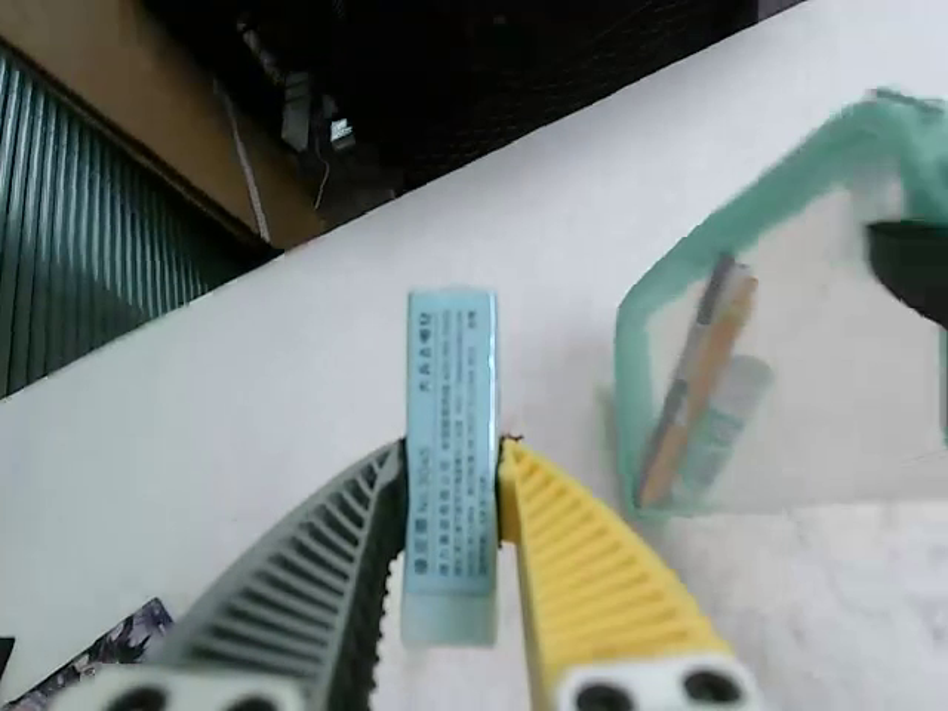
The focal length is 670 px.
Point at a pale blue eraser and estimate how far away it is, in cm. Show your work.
Location: (452, 372)
Edges: (449, 288), (449, 645)
Span in the image = 645 - 288 = 357 px
Physical span ~ 6.7 cm
Depth = focal length * physical span / span in the image = 670 * 6.7 / 357 = 12.6 cm
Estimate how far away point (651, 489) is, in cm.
35.3
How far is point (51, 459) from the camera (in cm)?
52.1
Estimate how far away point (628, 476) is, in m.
0.380
